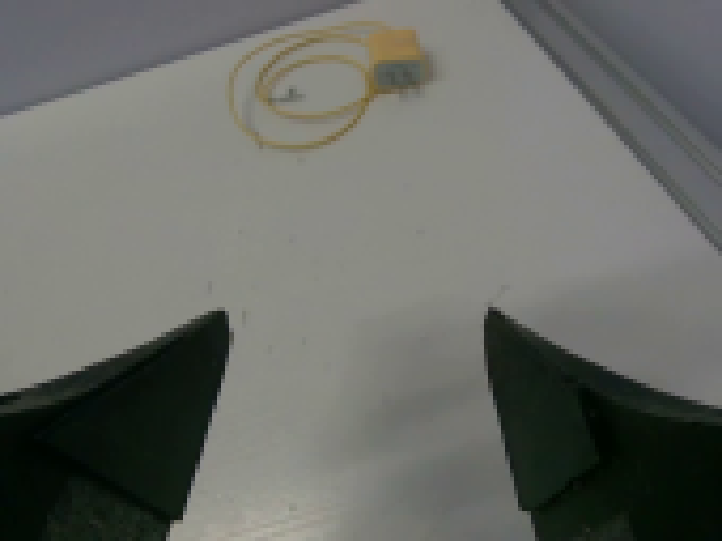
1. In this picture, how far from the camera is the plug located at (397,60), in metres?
Approx. 0.340 m.
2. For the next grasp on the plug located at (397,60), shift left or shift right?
Right.
